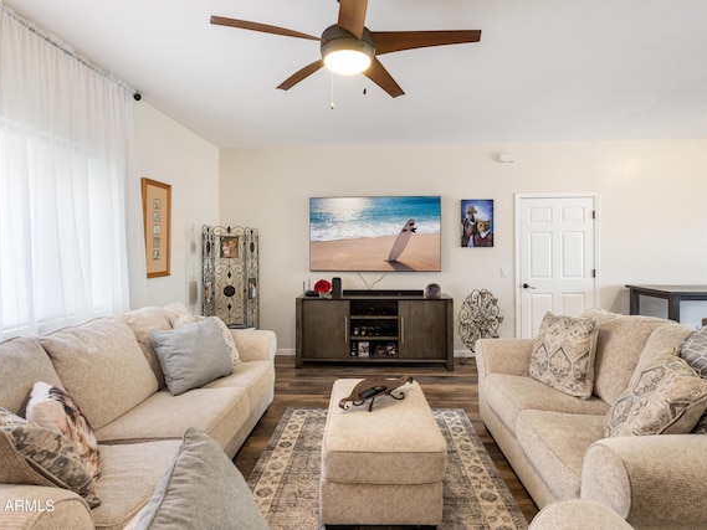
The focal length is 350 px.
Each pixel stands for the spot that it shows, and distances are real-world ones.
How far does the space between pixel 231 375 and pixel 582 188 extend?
14.6ft

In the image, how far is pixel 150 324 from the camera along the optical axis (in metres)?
2.41

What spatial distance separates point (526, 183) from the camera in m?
4.33

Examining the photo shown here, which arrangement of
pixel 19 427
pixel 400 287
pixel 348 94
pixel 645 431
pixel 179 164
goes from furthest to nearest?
pixel 400 287, pixel 179 164, pixel 348 94, pixel 645 431, pixel 19 427

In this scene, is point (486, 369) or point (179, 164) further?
point (179, 164)

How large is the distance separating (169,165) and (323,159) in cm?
178

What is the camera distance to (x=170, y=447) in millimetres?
1547

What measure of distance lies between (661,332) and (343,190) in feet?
11.4

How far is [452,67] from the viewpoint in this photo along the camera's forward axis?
2.58 m

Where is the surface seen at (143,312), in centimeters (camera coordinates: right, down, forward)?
(-147, 33, 250)

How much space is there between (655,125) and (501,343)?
129 inches

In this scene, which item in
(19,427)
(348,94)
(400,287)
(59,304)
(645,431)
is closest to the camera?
(19,427)

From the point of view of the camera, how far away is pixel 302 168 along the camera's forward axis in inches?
179

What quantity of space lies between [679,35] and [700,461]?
2.51m

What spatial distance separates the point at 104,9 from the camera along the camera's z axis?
2000mm

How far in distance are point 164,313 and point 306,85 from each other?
6.86 ft

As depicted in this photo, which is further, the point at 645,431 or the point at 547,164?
the point at 547,164

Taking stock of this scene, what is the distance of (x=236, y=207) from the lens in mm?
4630

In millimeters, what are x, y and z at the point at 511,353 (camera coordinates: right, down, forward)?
(1136, 633, 2493)

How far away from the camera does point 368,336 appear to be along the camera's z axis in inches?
162

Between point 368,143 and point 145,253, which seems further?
point 368,143

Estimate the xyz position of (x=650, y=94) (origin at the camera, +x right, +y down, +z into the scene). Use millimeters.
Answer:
(2600, -1489, 3003)

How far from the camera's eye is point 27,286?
80.4 inches
